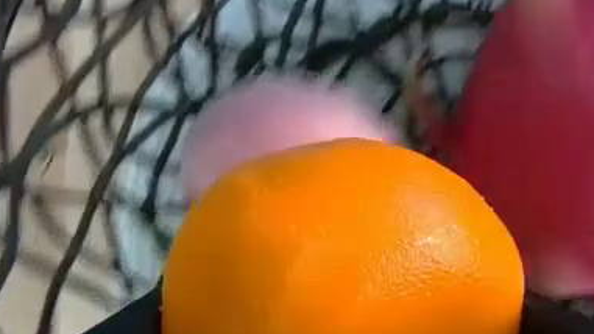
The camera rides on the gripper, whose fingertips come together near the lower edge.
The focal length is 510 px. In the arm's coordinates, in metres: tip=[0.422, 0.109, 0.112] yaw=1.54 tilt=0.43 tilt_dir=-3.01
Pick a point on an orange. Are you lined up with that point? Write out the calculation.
Orange: pixel (339, 317)
Spot straight below the gripper: (352, 319)
Gap right in the picture ≈ -0.002 m
Gap up in the picture ≈ 0.003 m
Picture right, in the arm's axes = (cos(yaw), sin(yaw)) = (cos(1.54), sin(1.54)) = (0.031, 1.000)
Picture up, in the arm's axes = (-sin(yaw), cos(yaw)) = (-1.000, 0.031)
Move = gap right × picture right + gap up × picture up = -0.002 × (0.031, 1.000) + 0.003 × (-1.000, 0.031) = (-0.003, -0.002) m
Goal = tip + move = (0.422, 0.109) + (-0.003, -0.002) = (0.419, 0.107) m
Length of the move = √((-0.003)² + (-0.002)²) = 0.004 m
Lined up (within 0.02 m)? 0.004 < 0.02, so yes
